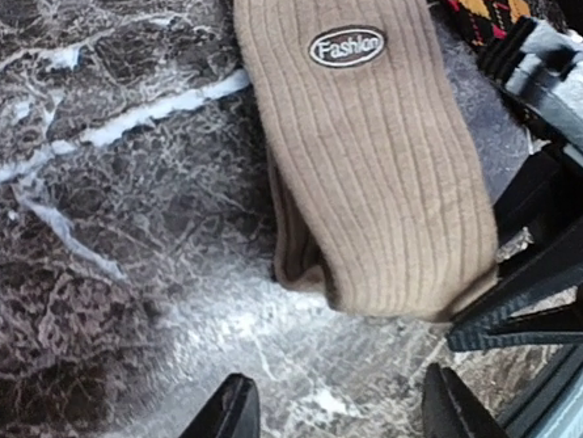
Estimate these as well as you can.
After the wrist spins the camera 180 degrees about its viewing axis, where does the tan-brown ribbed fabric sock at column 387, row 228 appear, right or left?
Left.

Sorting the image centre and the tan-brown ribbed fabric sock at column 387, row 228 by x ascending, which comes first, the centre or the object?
The centre.

